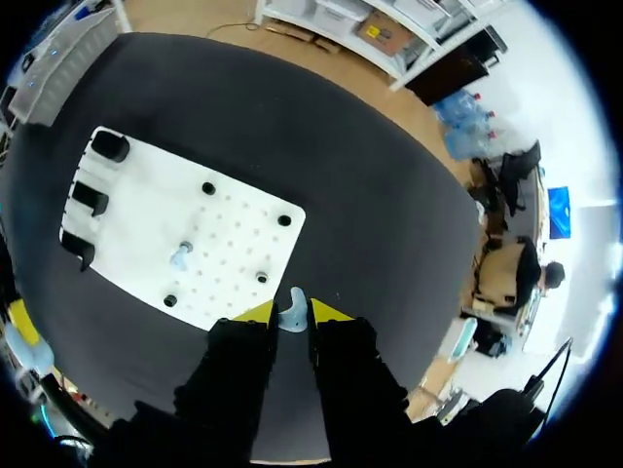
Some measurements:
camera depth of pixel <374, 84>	114.5 cm
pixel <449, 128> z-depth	132.4 cm
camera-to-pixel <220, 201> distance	18.7 cm
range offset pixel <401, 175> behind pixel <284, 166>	4.1 cm
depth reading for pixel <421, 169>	26.2 cm
